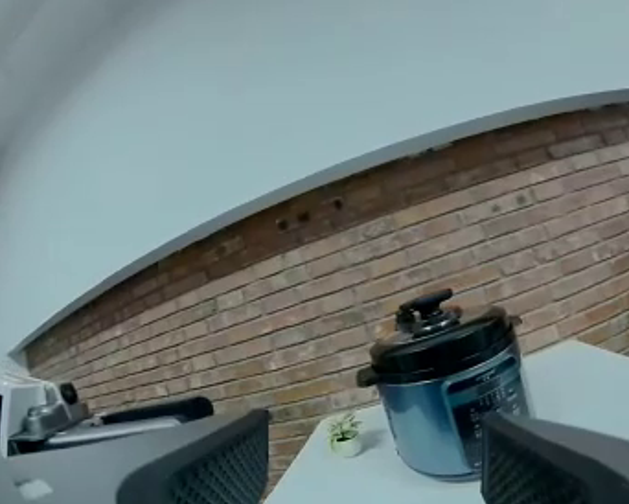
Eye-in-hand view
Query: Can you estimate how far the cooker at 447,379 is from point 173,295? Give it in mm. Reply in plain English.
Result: About 1034 millimeters, straight-line.
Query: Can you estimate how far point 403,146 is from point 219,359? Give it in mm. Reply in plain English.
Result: About 913 millimeters, straight-line.
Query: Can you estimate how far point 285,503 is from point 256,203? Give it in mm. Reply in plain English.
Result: About 749 millimeters, straight-line.
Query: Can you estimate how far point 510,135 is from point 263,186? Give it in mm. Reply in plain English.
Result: About 771 millimeters, straight-line.
